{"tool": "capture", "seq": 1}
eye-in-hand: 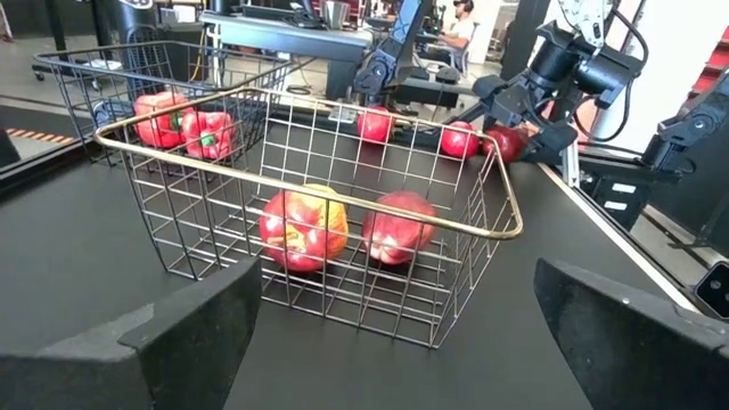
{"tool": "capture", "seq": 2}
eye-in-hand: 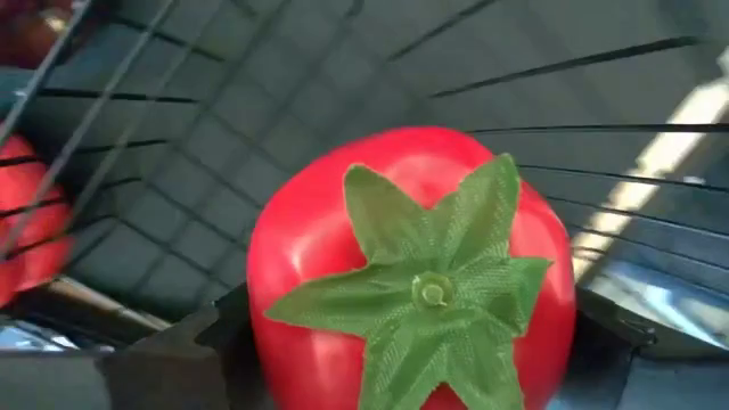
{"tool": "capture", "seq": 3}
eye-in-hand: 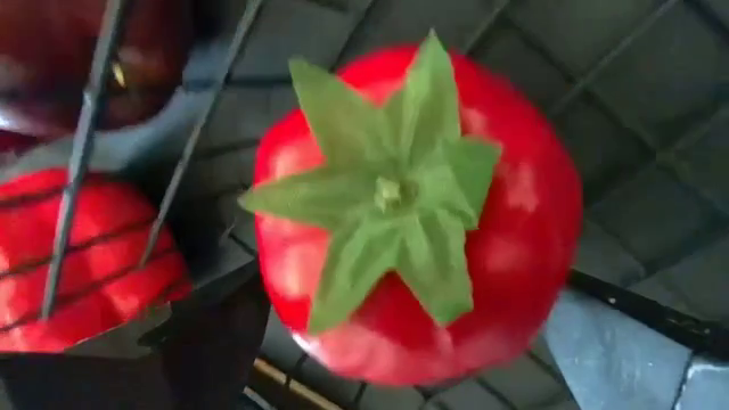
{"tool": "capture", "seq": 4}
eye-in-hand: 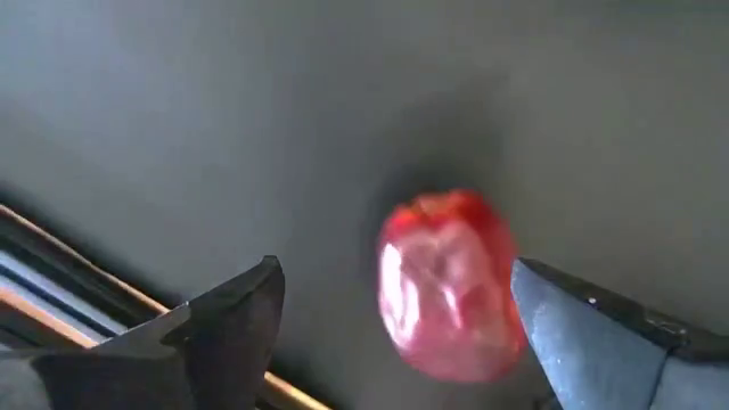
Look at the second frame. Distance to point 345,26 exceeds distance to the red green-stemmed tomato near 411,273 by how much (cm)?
11.3 centimeters

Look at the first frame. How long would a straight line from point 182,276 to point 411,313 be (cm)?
20.2 centimeters

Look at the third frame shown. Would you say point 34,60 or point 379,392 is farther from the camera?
Point 379,392

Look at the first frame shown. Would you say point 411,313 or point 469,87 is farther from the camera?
Point 469,87

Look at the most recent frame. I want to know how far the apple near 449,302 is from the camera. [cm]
15.1 centimeters

